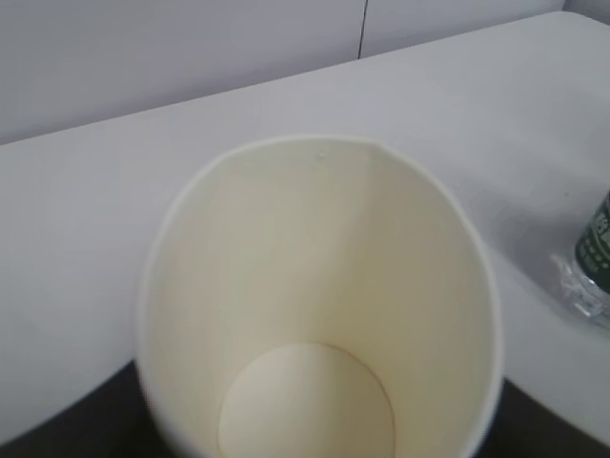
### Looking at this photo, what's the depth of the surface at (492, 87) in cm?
The camera is 47.7 cm from the surface at (492, 87).

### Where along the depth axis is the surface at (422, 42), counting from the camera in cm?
Close to 57.1 cm.

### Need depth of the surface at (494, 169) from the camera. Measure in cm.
That's 37.3 cm.

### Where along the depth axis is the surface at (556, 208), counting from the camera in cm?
About 34.3 cm from the camera.

